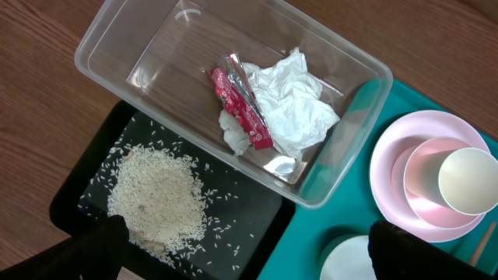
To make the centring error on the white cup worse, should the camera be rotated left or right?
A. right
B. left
B
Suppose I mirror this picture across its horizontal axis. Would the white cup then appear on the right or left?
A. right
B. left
A
